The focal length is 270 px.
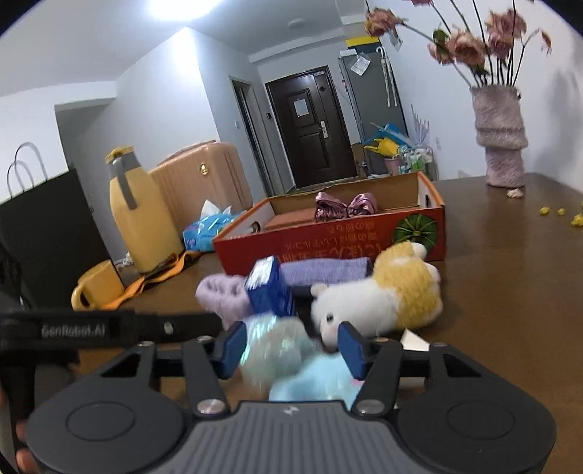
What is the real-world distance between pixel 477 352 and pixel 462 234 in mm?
227

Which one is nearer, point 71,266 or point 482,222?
point 482,222

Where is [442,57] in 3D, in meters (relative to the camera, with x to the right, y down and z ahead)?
(0.355, -0.489, 0.429)

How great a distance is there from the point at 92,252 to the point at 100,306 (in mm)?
153

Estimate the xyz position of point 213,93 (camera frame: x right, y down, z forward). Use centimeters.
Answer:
(-90.8, -193.8, 256.4)

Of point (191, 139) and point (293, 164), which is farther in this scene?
point (293, 164)

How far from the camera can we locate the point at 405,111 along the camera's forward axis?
2375 mm

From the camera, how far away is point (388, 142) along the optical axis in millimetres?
2376

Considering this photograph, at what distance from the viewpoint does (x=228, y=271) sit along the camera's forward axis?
41.8 cm

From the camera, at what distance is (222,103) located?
9.074 ft

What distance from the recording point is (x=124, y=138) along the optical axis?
2807mm

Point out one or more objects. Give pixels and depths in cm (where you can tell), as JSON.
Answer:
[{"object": "lilac fluffy headband", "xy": [222, 297], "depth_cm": 26.7}, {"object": "yellow jug", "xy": [142, 215], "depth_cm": 55.6}, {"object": "yellow mug", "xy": [97, 288], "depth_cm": 46.5}, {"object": "light blue plush", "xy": [317, 379], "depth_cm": 16.7}, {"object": "black bag", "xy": [40, 233]}, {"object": "orange strap", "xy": [160, 274], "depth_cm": 55.0}]

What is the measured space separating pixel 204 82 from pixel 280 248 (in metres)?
2.973

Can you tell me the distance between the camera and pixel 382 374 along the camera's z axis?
70 millimetres

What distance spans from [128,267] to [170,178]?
0.976 ft

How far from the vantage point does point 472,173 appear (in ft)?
3.613

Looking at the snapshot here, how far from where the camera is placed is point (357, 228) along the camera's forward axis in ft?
1.043

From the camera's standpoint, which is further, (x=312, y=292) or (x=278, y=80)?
(x=278, y=80)
